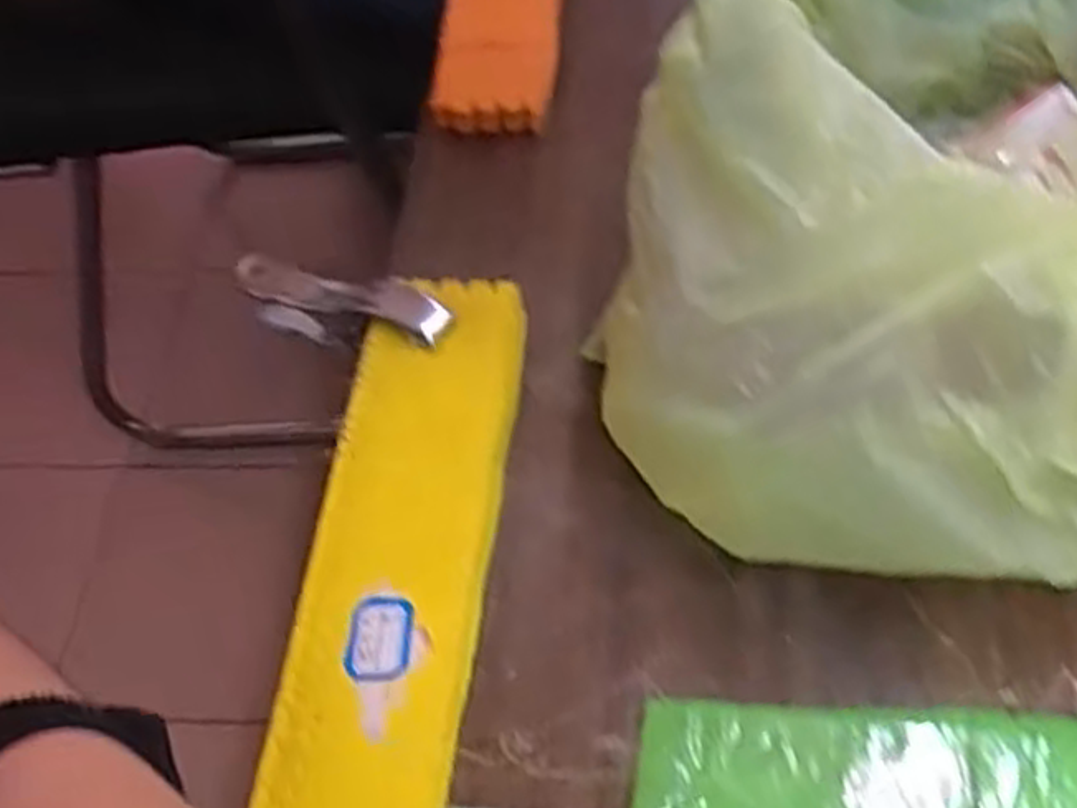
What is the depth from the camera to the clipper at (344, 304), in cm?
46.0
